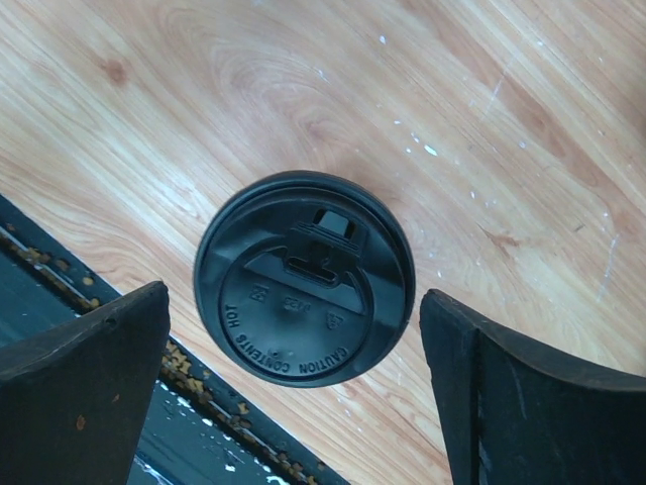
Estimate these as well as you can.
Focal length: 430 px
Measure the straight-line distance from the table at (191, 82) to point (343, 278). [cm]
Around 17.2 centimeters
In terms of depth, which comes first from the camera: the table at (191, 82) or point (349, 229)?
Point (349, 229)
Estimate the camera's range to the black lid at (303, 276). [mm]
Around 160 millimeters
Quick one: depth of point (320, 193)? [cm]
Around 15.8 centimeters
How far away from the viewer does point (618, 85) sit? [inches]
Around 9.9 inches
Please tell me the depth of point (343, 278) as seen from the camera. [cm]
Around 16.1 centimeters
